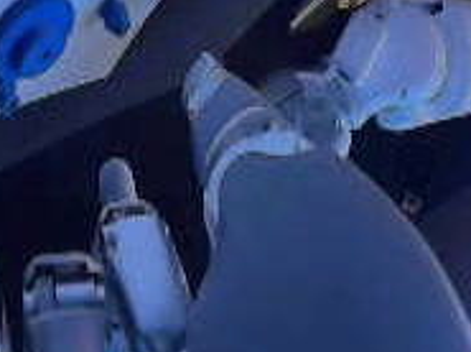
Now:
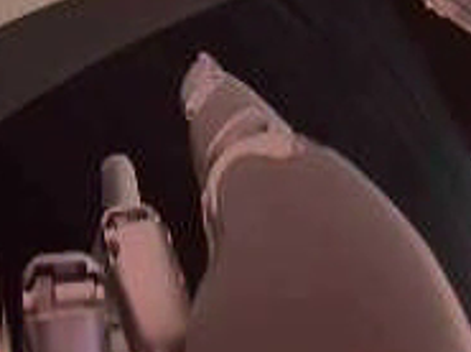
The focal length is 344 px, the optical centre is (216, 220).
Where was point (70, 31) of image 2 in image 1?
out of view
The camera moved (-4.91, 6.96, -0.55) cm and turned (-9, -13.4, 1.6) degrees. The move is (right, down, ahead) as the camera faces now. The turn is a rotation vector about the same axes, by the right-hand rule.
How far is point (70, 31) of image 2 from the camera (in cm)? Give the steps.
In image 1: out of view, so can't triangulate
Estimated depth ~ 27.4 cm
